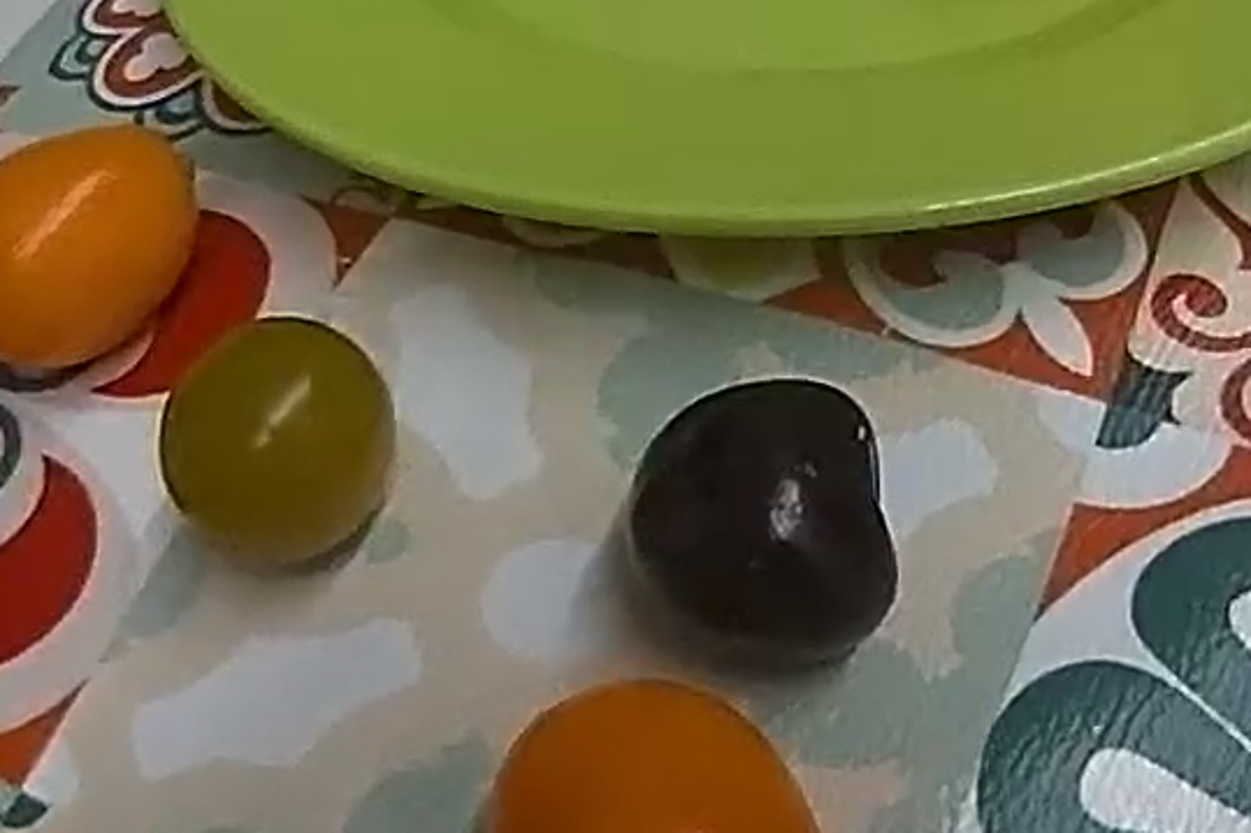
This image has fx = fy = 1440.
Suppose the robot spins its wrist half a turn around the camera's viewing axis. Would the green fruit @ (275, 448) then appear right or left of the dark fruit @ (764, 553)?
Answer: Right.
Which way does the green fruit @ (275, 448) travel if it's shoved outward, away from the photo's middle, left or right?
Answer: Left.
